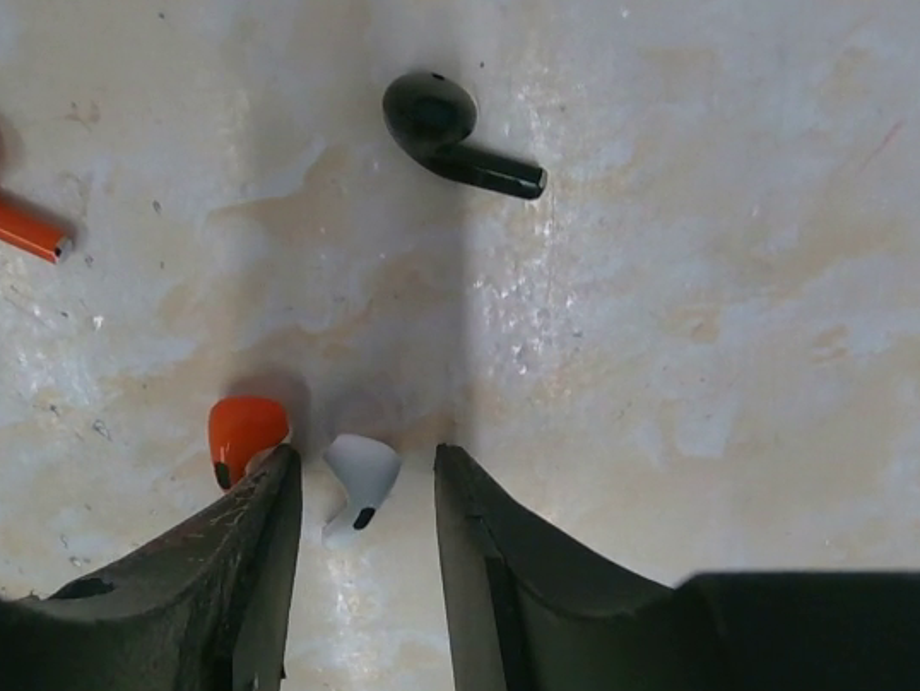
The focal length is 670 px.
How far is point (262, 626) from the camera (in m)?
0.098
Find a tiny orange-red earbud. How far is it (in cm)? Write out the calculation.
Position in the image: (248, 425)
Edges: (212, 456), (275, 400)
Span in pixels = sqrt((275 - 212)^2 + (456 - 400)^2) = 84 px
Physical span: about 1.7 cm
Depth = focal length * physical span / span in pixels = 670 * 1.7 / 84 = 13.6 cm
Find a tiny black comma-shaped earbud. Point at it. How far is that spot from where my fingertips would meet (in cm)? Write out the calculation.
Where the fingertips would meet: pixel (371, 457), depth: about 14.9 cm
Tiny black comma-shaped earbud: pixel (431, 112), depth: about 10.6 cm
Ahead = object depth - fingertip depth = 10.6 - 14.9 = -4.3 cm
Right of the fingertips: about 1.1 cm
Down from the fingertips: about -6.0 cm
Distance = sqrt(ahead^2 + right^2 + down^2) = sqrt((-4.3)^2 + 1.1^2 + (-6.0)^2) = 7.5 cm
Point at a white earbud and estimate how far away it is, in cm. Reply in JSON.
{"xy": [366, 464], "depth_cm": 14.8}
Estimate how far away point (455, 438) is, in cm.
14.9
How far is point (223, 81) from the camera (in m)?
0.114
